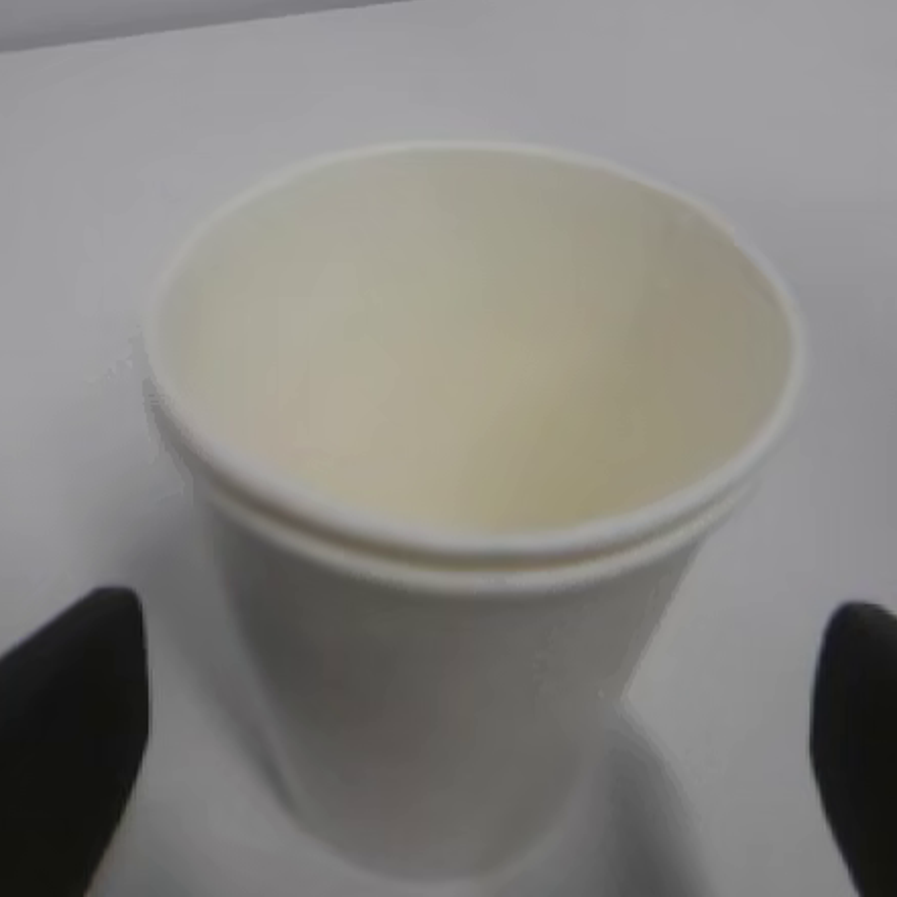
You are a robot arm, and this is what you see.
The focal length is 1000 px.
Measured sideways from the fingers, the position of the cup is 3 mm left.
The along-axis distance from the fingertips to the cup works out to 58 mm.
